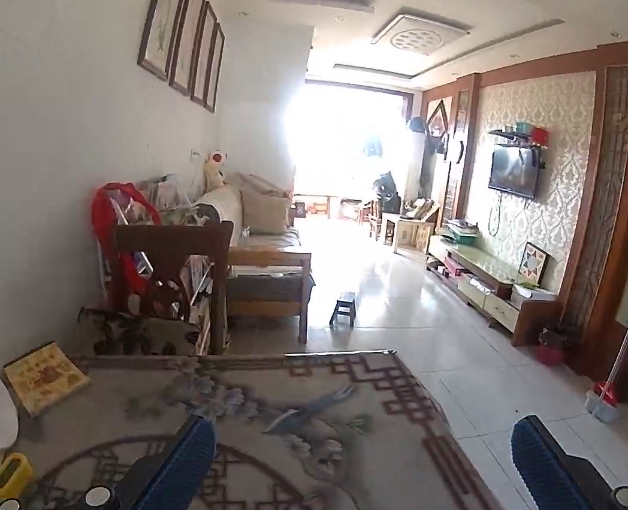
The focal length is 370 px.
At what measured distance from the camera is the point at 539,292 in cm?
238.5

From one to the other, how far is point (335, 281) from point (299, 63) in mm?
2213

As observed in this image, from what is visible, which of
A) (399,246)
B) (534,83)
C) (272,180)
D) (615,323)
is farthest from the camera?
(399,246)

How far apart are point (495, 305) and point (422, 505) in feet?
8.53

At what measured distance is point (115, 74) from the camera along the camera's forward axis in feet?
3.52

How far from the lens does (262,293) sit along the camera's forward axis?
2.25 m

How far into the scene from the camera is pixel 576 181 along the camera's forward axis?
7.245ft

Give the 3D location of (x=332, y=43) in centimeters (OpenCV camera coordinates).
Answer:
(12.2, -230.7, 352.2)

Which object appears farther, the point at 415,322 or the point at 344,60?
the point at 344,60

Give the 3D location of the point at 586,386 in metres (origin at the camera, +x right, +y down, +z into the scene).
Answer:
(1.766, 0.799, 1.796)

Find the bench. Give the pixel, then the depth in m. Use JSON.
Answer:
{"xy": [303, 489], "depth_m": 0.406}

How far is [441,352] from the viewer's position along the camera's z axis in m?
2.25

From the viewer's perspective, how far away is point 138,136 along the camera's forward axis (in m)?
1.44

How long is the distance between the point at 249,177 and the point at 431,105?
296.1 centimetres

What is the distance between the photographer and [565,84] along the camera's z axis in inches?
88.82

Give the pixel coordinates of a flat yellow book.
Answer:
(45, 377)

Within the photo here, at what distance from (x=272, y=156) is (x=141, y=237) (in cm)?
275.6

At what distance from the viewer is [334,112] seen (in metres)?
5.04

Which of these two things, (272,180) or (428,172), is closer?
(272,180)
